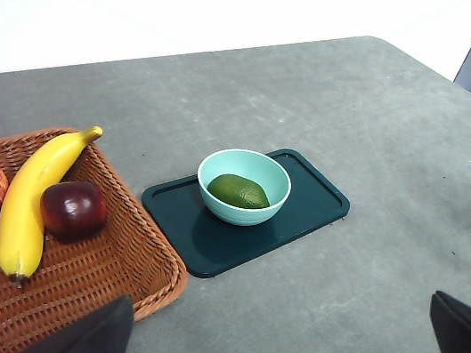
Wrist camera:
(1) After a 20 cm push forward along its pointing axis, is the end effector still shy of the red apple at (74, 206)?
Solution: Yes
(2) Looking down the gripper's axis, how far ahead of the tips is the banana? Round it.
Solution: I'd say 27 cm.
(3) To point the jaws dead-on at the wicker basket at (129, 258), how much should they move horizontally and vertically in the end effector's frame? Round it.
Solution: The gripper should go 17 cm left and 14 cm down.
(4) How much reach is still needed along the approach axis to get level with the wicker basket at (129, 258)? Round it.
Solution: Roughly 29 cm ahead of the tips.
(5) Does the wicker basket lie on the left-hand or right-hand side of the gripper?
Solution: Left, I think.
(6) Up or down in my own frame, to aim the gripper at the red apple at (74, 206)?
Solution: In the gripper frame, pointing straight at the red apple at (74, 206) requires the gripper to move down.
